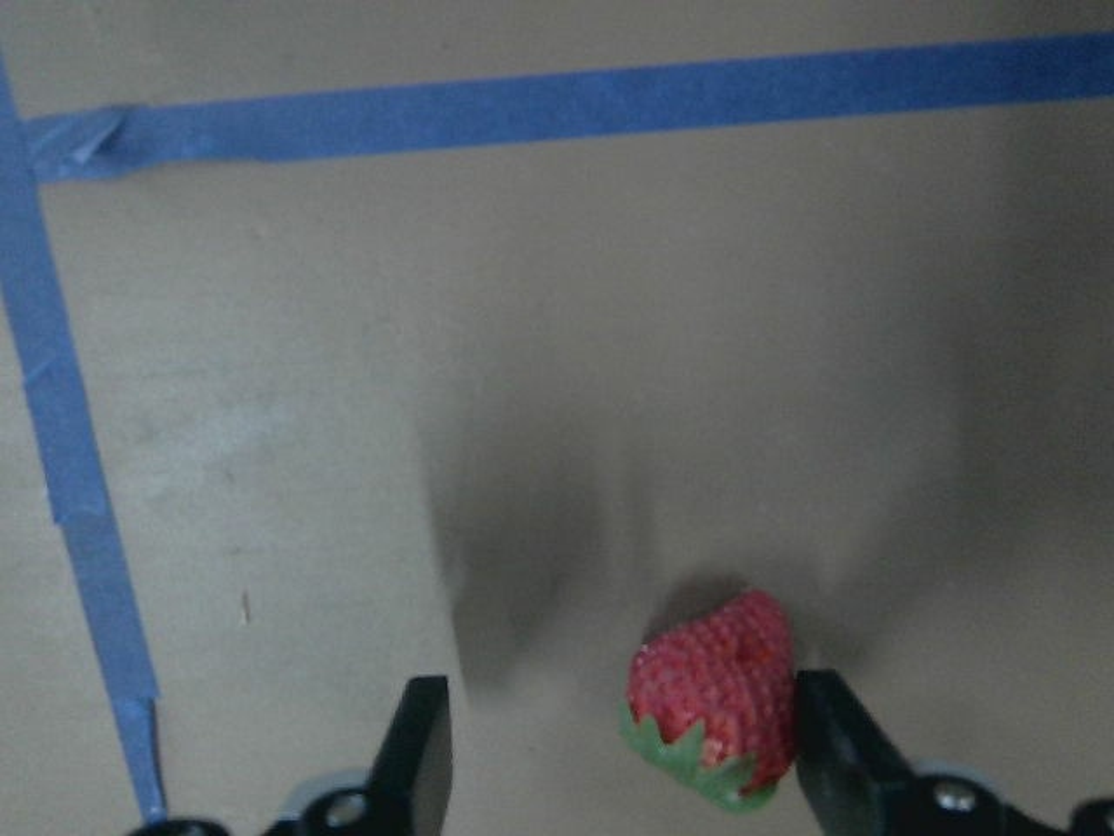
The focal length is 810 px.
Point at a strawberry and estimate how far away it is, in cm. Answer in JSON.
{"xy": [709, 688], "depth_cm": 13.5}
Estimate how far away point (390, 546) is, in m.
0.150
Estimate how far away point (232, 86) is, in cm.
12.6
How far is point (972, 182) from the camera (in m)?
0.134
